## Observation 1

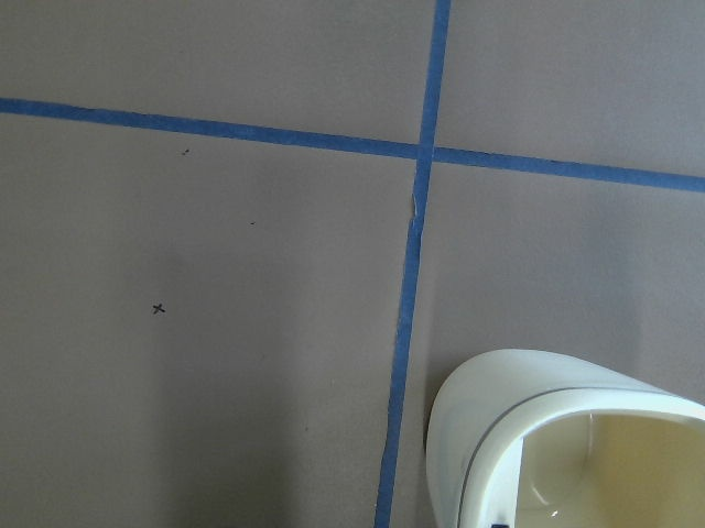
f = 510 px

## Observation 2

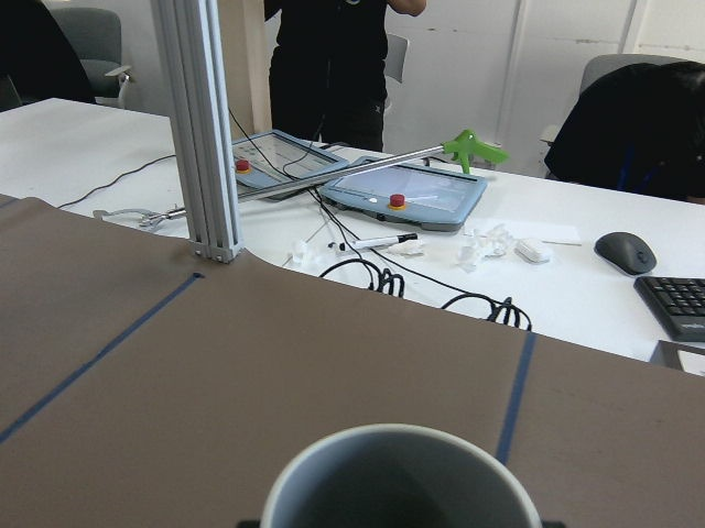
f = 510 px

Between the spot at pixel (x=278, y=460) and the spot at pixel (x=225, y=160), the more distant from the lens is the spot at pixel (x=225, y=160).
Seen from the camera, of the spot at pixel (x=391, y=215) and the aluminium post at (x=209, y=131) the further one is the spot at pixel (x=391, y=215).
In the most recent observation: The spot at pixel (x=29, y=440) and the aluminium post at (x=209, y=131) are 343 millimetres apart.
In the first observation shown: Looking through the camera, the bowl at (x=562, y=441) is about 346 millimetres away.
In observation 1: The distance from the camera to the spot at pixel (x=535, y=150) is 345 millimetres.
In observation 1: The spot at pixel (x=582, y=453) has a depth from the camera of 347 millimetres.
